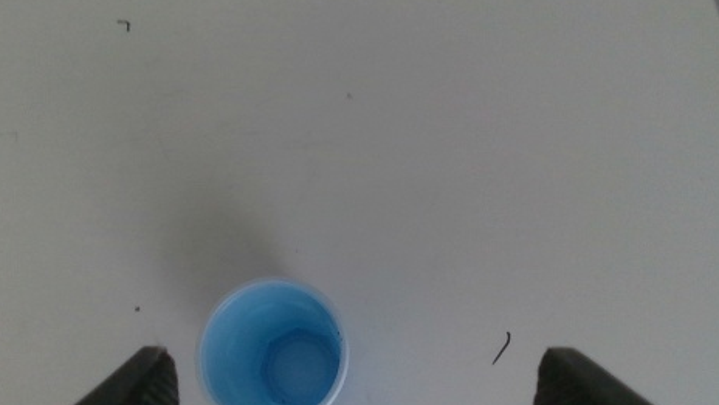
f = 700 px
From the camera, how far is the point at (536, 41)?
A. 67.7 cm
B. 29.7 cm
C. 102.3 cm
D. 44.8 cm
D
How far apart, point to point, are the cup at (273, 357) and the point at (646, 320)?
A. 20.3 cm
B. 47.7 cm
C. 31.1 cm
A
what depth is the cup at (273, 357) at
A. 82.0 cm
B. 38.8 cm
B
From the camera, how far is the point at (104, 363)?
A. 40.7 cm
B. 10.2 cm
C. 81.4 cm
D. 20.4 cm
A
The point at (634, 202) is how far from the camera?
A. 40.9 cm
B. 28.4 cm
A
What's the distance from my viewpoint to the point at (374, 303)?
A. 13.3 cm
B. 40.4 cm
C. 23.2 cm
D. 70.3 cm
B
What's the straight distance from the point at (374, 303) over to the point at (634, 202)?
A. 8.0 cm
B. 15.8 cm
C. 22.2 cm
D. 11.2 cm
B
